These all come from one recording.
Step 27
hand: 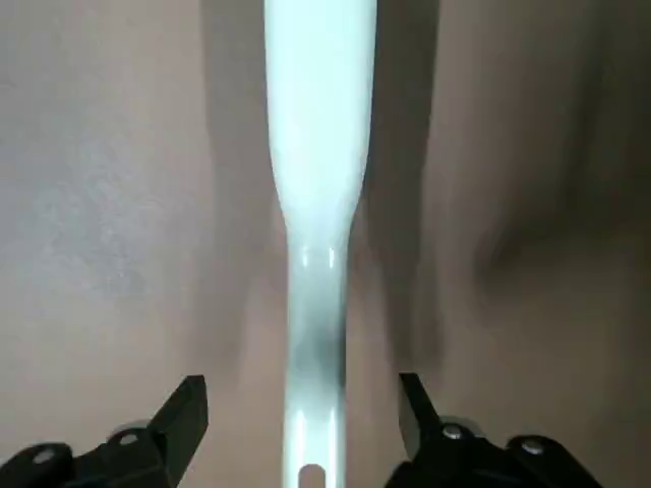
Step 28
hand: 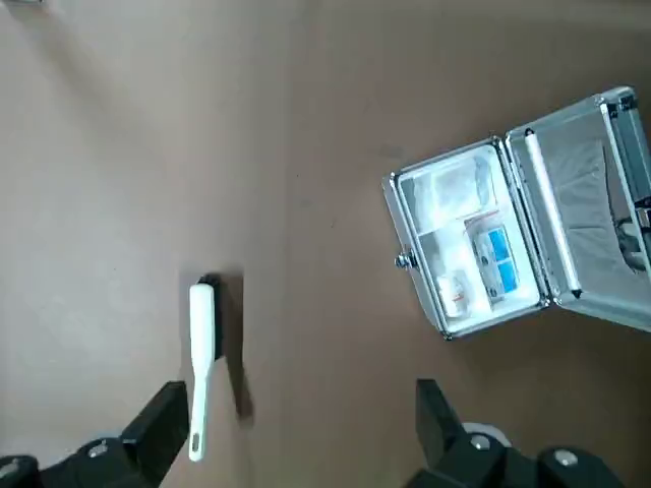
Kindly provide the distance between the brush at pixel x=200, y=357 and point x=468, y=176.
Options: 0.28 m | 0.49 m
0.49 m
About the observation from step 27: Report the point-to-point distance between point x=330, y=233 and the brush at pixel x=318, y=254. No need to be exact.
0.01 m
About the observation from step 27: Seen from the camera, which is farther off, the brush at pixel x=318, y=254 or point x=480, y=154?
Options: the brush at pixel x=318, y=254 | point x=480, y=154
point x=480, y=154
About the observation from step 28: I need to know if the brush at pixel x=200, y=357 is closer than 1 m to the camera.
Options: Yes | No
Yes
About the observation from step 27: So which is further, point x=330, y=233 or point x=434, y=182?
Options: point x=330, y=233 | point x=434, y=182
point x=434, y=182
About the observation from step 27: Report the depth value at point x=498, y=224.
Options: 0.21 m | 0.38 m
0.21 m
